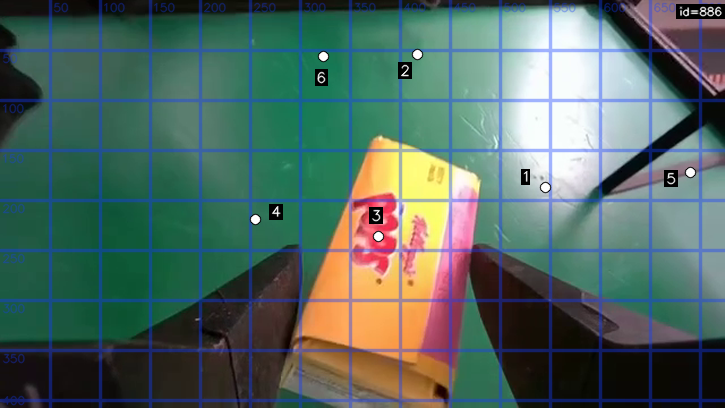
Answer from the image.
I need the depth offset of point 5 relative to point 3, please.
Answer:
23.8 cm.
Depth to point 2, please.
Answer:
34.3 cm.
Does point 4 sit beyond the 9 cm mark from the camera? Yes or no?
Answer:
Yes.
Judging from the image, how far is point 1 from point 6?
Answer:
21.4 cm.
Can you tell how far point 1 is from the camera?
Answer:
29.2 cm.
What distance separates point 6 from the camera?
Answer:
31.8 cm.
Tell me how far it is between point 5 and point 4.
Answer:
38.8 cm.
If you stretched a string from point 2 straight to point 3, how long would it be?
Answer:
28.8 cm.
